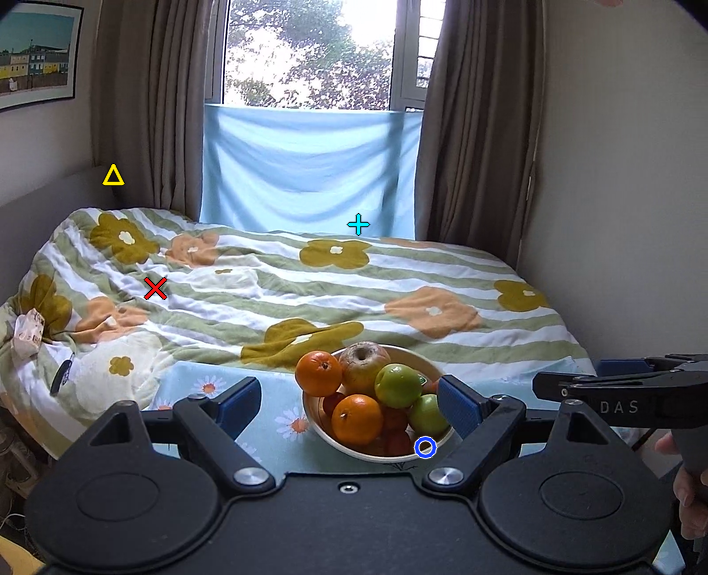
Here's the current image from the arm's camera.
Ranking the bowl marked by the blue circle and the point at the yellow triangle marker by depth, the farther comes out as the point at the yellow triangle marker.
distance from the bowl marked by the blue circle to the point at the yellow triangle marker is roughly 1.84 m
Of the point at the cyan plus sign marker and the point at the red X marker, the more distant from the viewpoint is the point at the cyan plus sign marker.
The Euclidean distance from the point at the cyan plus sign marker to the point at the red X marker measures 1.06 m.
